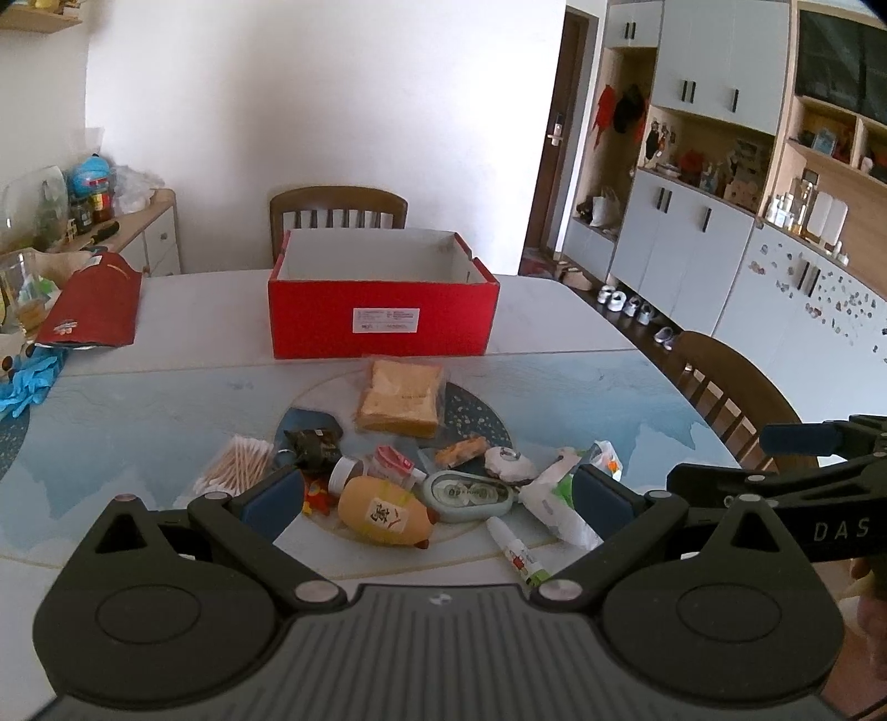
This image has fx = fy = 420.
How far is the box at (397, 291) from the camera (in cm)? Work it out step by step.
Actual size ≈ 27.4 cm
Edge pixels: (268, 294), (498, 290)
Size in pixels = √((498 - 268)² + (294 - 290)²) = 230 px
Distance = focal length · actual size / size in pixels = 420 · 27.4 / 230 = 50.0 cm
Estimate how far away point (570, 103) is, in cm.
260.8
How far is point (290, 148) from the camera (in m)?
1.12
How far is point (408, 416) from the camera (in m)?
0.41
